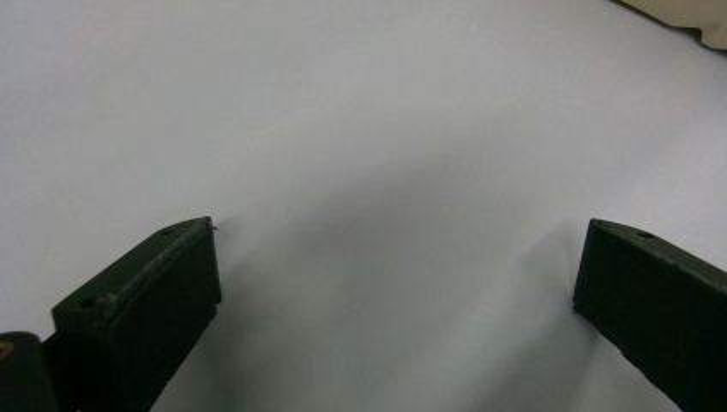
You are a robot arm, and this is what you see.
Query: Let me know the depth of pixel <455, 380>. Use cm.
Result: Estimated at 8.6 cm.
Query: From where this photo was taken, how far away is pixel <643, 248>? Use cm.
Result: Around 7.5 cm.
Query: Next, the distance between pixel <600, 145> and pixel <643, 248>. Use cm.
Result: approx 5.4 cm
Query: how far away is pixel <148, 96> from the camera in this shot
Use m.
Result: Roughly 0.137 m.
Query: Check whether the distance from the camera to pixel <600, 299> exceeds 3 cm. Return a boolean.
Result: True
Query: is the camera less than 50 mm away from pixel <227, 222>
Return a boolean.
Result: False
